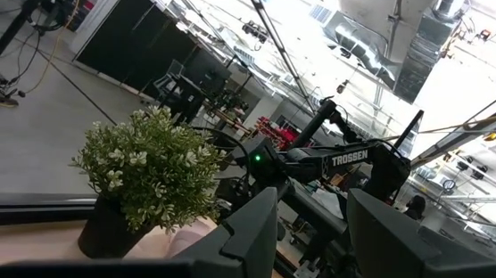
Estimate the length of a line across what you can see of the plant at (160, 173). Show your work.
Real span ≈ 15.9 cm
Edge pixels: (116, 126), (200, 215)
Span in pixels = √((200 - 116)² + (215 - 126)²) = 122 px
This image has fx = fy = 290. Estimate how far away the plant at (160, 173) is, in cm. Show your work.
Depth = focal length × real span / span in pixels = 290 × 15.9 / 122 = 37.8 cm
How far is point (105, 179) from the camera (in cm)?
34.2
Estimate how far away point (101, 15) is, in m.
3.757
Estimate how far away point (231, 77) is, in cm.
475.3
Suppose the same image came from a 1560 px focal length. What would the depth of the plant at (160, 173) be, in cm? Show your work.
Depth = focal length × real span / span in pixels = 1560 × 15.9 / 122 = 203.3 cm
